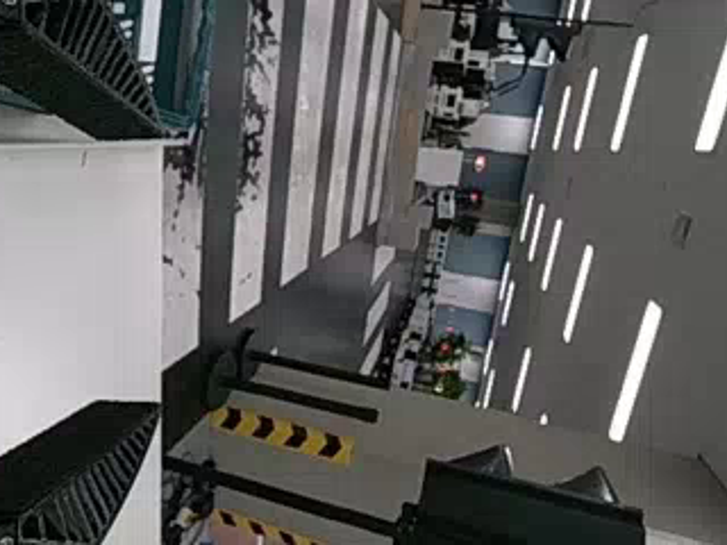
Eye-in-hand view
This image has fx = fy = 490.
Prompt: Can you see whether point (687, 235) or point (407, 82) is farther from the camera? Use a full sentence.
Response: Comparing point (407, 82) and point (687, 235), the more distant object is point (407, 82).

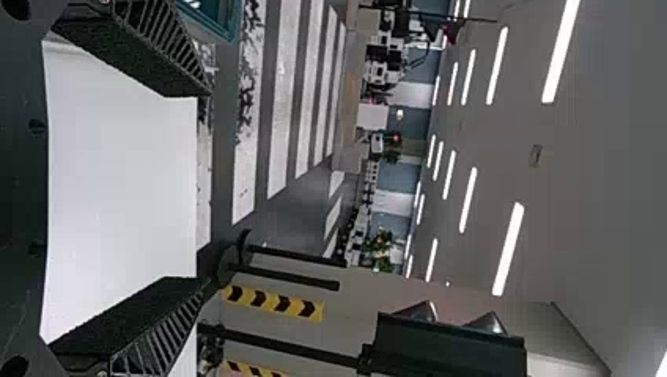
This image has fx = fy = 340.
Prompt: Can you see whether point (551, 43) or point (579, 281) is farther from the camera? Use a full sentence.
Response: Comparing point (579, 281) and point (551, 43), the more distant object is point (551, 43).

